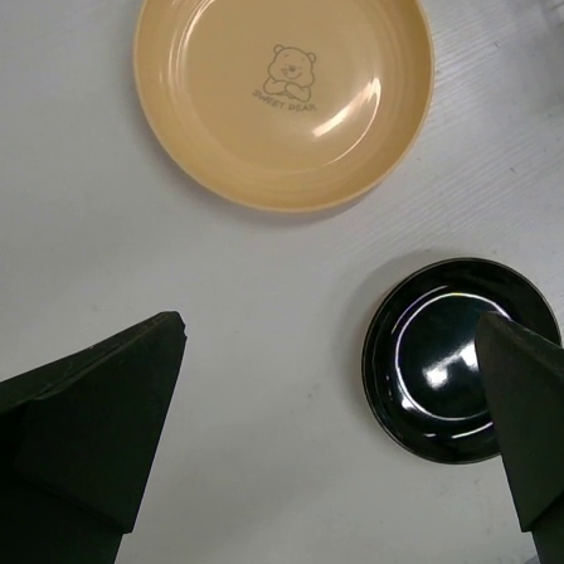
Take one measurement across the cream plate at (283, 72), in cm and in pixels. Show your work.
Actual span ≈ 19.7 cm
Edges: (137, 85), (432, 85)
Span in the image = 432 - 137 = 295 px
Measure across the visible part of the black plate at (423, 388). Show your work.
Actual span ≈ 14.8 cm
Edges: (401, 444), (504, 265)
Span in the image = √((504 - 401)² + (444 - 265)²) = 207 px
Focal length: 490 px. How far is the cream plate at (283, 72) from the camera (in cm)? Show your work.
Depth = focal length × actual span / span in the image = 490 × 19.7 / 295 = 32.7 cm
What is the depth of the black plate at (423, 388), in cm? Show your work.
Depth = focal length × actual span / span in the image = 490 × 14.8 / 207 = 35.0 cm
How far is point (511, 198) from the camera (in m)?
0.374
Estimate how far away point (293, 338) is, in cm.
36.0
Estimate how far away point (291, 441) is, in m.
0.363
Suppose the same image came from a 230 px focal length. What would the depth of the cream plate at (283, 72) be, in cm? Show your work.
Depth = focal length × actual span / span in the image = 230 × 19.7 / 295 = 15.4 cm
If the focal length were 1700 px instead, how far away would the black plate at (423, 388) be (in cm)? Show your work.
Depth = focal length × actual span / span in the image = 1700 × 14.8 / 207 = 121.5 cm
